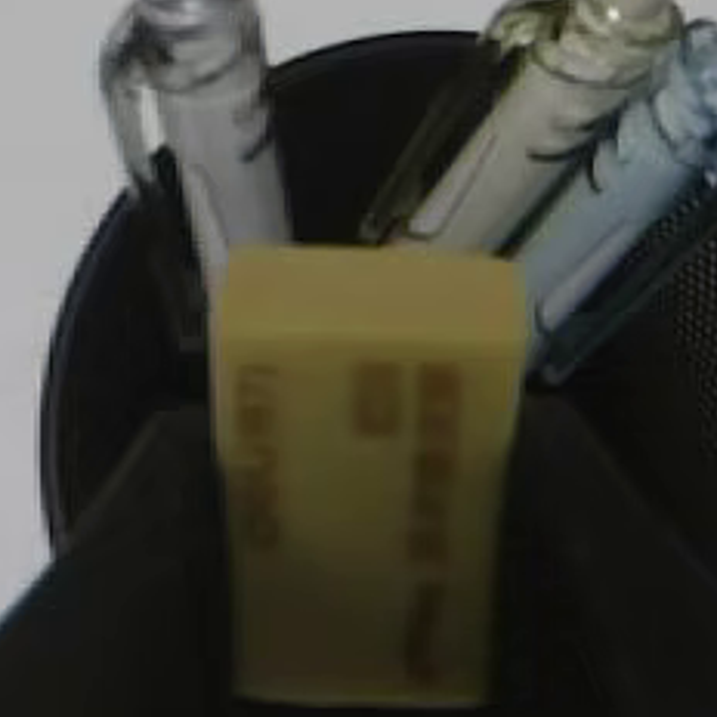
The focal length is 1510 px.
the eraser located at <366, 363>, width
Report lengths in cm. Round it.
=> approximately 2 centimetres
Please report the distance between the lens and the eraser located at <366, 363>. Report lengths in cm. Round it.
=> approximately 10 centimetres
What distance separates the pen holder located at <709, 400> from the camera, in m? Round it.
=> approximately 0.18 metres
